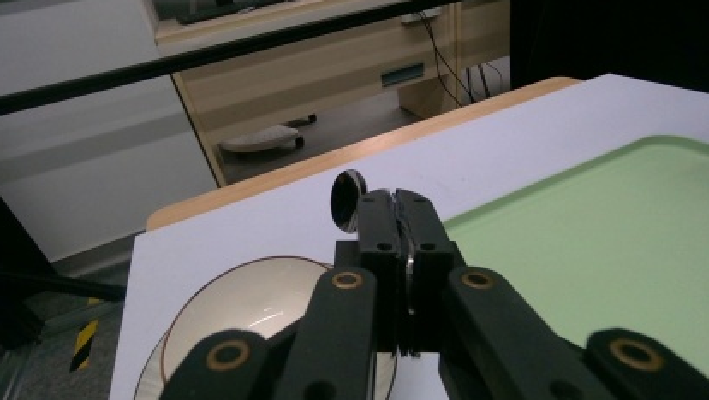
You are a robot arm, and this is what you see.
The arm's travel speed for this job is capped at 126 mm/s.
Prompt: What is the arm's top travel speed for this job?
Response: The arm may travel at up to 126 mm/s.

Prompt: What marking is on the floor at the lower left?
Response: Yellow and black stripes

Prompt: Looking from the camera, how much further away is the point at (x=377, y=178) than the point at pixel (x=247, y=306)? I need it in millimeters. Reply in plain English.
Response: How much farther the point at (x=377, y=178) is than the point at pixel (x=247, y=306) from the camera: 213 mm.

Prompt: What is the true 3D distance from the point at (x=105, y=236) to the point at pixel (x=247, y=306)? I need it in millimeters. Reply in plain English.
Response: Going straight from the point at (x=105, y=236) to the point at pixel (x=247, y=306) covers 1396 mm.

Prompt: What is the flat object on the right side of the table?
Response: It is a light green tray.

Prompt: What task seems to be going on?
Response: The gripper seems to be moving a shiny metal utensil, perhaps a spoon, near the dishes on the table.

